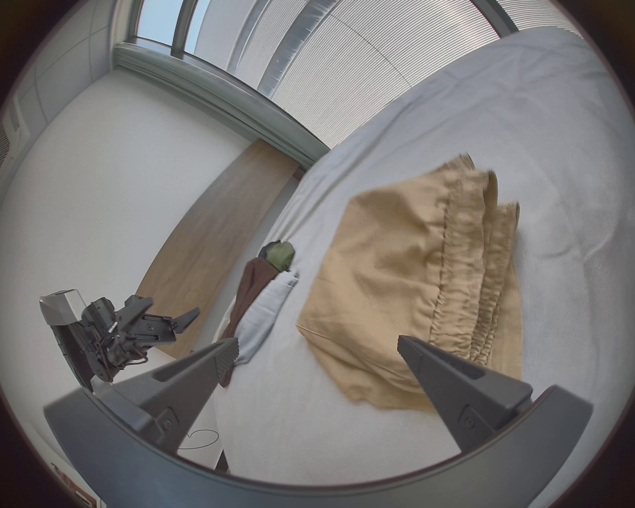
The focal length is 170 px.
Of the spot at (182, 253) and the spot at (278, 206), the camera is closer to the spot at (182, 253).
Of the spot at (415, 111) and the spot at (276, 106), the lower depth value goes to the spot at (415, 111).
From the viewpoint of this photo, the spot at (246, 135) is 44.0in away.
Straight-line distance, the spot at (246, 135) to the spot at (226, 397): 60.9in.
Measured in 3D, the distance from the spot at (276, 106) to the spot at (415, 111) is 41.5in.
